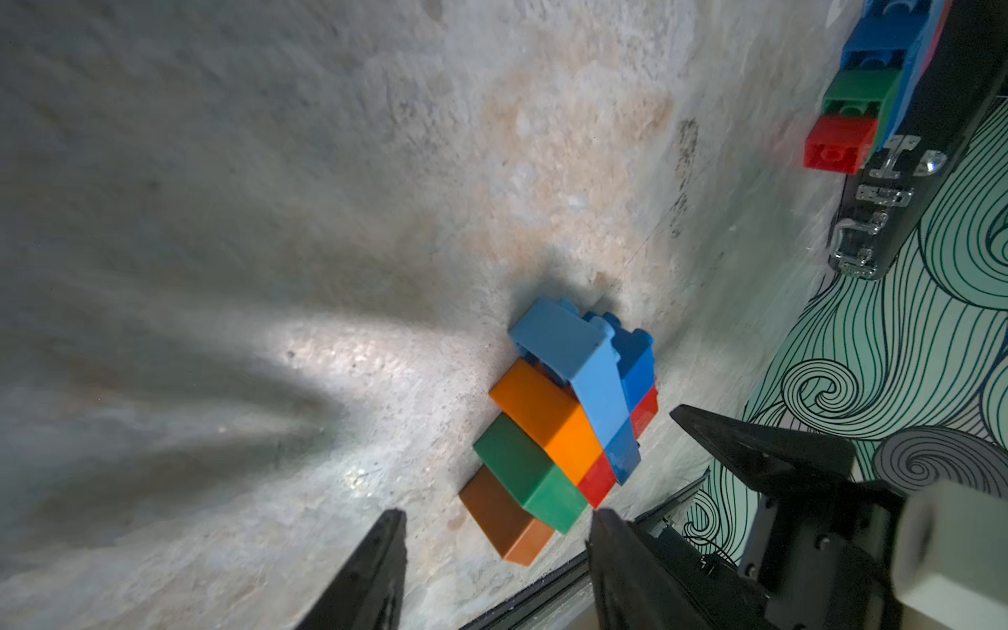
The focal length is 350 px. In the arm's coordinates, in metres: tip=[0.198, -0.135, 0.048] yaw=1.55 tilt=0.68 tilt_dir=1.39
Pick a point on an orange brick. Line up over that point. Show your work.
Orange brick: at (544, 410)
Where the gripper would land: (422, 424)
Error right in the image ≈ 0.035 m
Error up in the image ≈ 0.003 m
Image right, in the arm's axes = (cos(yaw), sin(yaw)) = (cos(1.55), sin(1.55)) = (0.021, 1.000)
Image up, in the arm's axes = (-sin(yaw), cos(yaw)) = (-1.000, 0.021)
Move = error right · image right + error up · image up = 0.035 · (0.021, 1.000) + 0.003 · (-1.000, 0.021) = (-0.002, 0.035) m
New position = tip + move = (0.198, -0.135) + (-0.002, 0.035) = (0.196, -0.100) m
Distance to move = √((-0.002)² + 0.035²) = 0.035 m
Lined up before moving (within 0.02 m)? 0.035 ≥ 0.02, so no
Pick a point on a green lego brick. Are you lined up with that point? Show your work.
Green lego brick: at (862, 93)
Where the gripper would land: (422, 424)
Error right in the image ≈ 0.316 m
Error up in the image ≈ 0.088 m
Image right, in the arm's axes = (cos(yaw), sin(yaw)) = (cos(1.55), sin(1.55)) = (0.021, 1.000)
Image up, in the arm's axes = (-sin(yaw), cos(yaw)) = (-1.000, 0.021)
Move = error right · image right + error up · image up = 0.316 · (0.021, 1.000) + 0.088 · (-1.000, 0.021) = (-0.081, 0.318) m
New position = tip + move = (0.198, -0.135) + (-0.081, 0.318) = (0.117, 0.183) m
Distance to move = √((-0.081)² + 0.318²) = 0.328 m
Lined up (within 0.02 m)? 0.328 ≥ 0.02, so no
